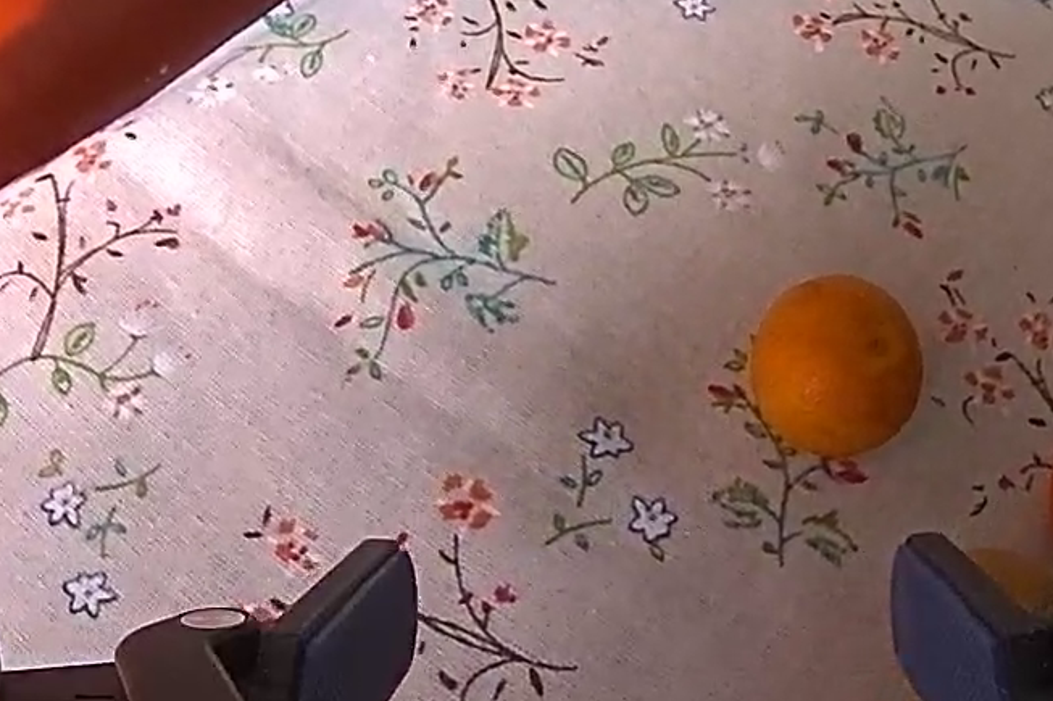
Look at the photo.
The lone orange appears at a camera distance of 0.222 metres.
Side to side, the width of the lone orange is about 0.034 metres.
